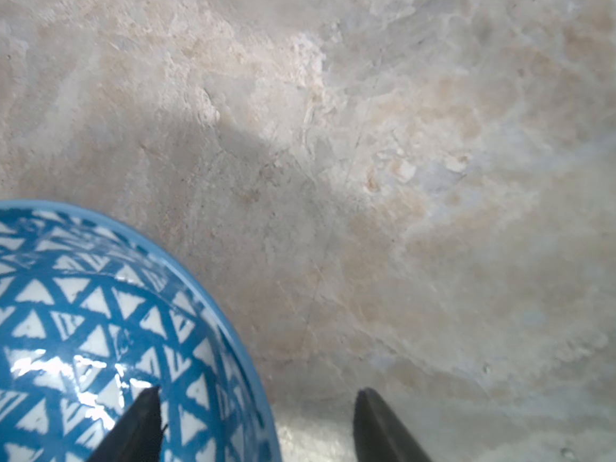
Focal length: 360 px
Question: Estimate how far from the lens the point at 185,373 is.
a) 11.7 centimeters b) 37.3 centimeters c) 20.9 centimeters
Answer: a)

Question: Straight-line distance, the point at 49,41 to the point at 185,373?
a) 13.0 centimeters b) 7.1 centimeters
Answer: a)

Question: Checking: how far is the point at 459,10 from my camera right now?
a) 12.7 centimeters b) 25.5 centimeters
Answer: a)

